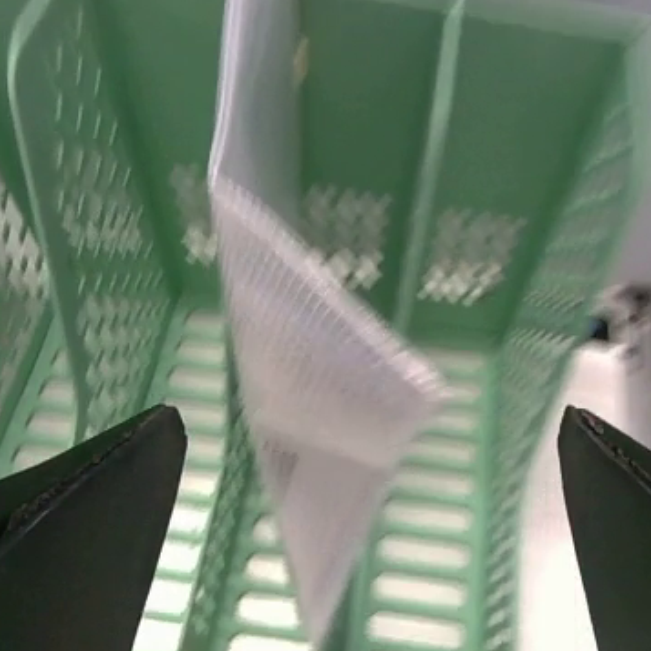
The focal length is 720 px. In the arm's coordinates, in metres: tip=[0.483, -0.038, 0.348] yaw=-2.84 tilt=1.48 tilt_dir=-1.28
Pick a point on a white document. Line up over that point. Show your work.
White document: at (309, 354)
Going straight down, the gripper lands at: (341, 589)
Offset right in the image ≈ -0.014 m
Offset up in the image ≈ 0.025 m
Image right, in the arm's axes = (cos(yaw), sin(yaw)) = (cos(-2.84), sin(-2.84)) = (-0.955, -0.297)
Image up, in the arm's axes = (-sin(yaw), cos(yaw)) = (0.297, -0.955)
Move = offset right × image right + offset up × image up = -0.014 × (-0.955, -0.297) + 0.025 × (0.297, -0.955) = (0.021, -0.020) m
Goal = tip + move = (0.483, -0.038) + (0.021, -0.020) = (0.504, -0.058) m
Length of the move = √(0.021² + (-0.020)²) = 0.029 m
Lined up before moving (within 0.02 m)? 0.029 ≥ 0.02, so no
